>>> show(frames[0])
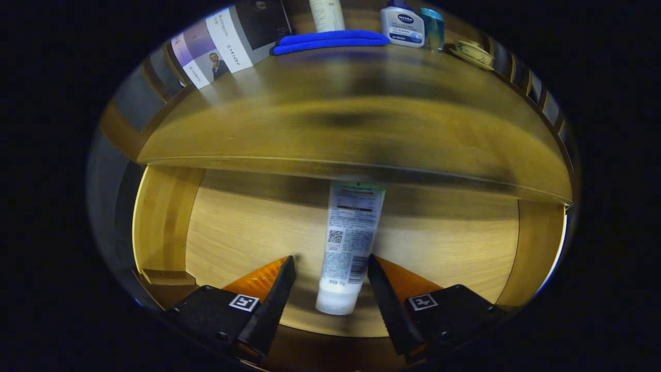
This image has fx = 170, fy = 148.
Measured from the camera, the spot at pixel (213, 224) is 0.18 m away.
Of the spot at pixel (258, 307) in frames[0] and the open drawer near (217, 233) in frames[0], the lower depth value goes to the spot at pixel (258, 307) in frames[0].
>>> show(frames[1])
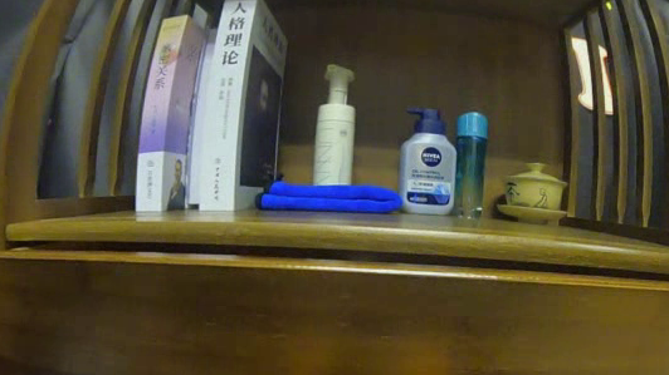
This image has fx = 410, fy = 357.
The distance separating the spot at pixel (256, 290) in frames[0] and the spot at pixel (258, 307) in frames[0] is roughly 0.02 m.
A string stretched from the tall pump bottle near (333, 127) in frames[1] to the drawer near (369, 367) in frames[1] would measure 0.35 m.
